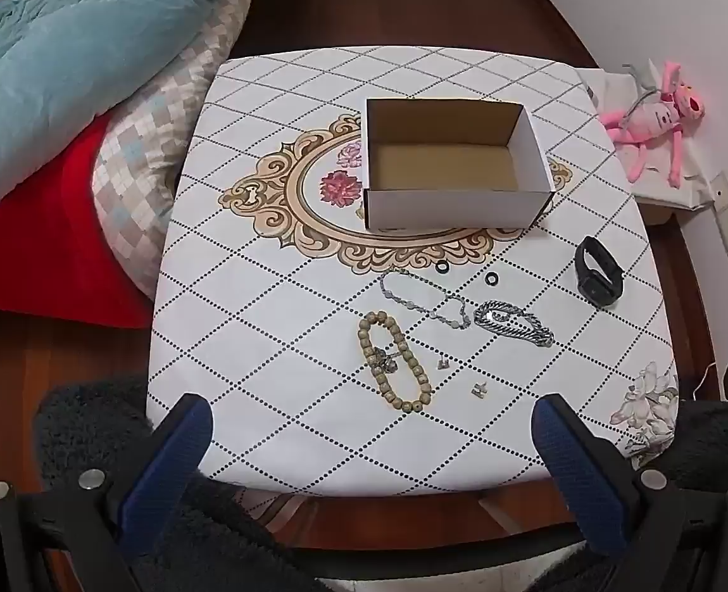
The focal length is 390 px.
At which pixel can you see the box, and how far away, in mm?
(456, 164), 409 mm

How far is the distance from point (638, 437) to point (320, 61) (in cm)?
61.5

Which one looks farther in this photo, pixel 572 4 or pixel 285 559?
pixel 572 4

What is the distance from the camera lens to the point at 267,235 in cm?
38.8

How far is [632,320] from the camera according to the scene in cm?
34.6

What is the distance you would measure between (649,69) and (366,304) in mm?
1031

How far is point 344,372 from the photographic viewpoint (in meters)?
0.34

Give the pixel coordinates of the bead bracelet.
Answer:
(394, 362)

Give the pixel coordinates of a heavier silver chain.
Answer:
(513, 323)

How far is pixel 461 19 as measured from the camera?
117.9cm

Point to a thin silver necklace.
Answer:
(420, 295)

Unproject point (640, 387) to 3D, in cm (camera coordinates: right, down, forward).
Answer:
(28.8, 9.9, 32.3)

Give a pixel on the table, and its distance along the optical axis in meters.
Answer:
[303,459], 0.316 meters

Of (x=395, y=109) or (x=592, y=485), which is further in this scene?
(x=395, y=109)

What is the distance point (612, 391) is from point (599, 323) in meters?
0.07

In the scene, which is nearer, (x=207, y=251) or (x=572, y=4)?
(x=207, y=251)

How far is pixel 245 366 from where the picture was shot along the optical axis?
0.34 meters

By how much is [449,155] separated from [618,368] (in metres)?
0.30

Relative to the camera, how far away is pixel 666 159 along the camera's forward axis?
2.292 ft

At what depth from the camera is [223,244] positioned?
1.265ft

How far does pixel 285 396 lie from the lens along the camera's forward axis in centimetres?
33.5

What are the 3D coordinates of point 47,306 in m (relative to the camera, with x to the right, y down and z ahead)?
(-0.603, 0.027, 0.558)
